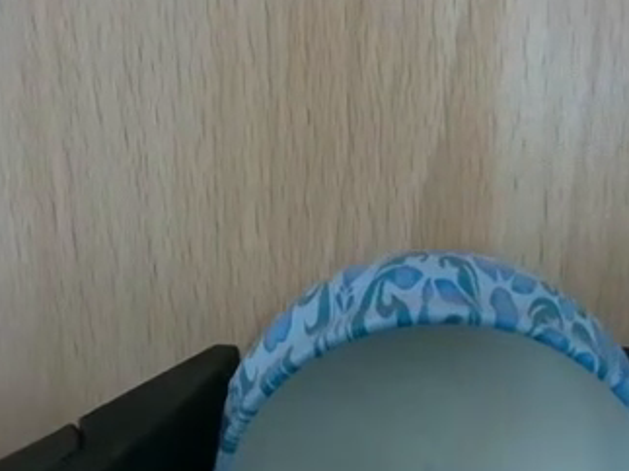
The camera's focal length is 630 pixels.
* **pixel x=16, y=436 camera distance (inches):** 11.7
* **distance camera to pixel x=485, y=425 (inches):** 3.6
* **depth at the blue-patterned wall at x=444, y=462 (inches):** 3.7
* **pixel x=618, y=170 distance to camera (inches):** 9.4
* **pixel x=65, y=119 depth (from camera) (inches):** 10.5
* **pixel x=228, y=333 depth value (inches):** 10.7
